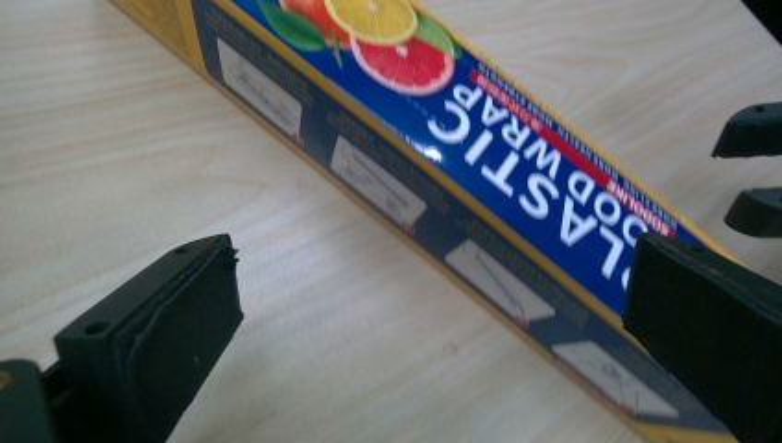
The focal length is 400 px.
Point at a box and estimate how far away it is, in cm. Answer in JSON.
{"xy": [426, 133], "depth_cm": 12.0}
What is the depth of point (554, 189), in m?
0.126
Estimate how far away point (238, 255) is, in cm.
14.1
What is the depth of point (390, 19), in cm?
13.2
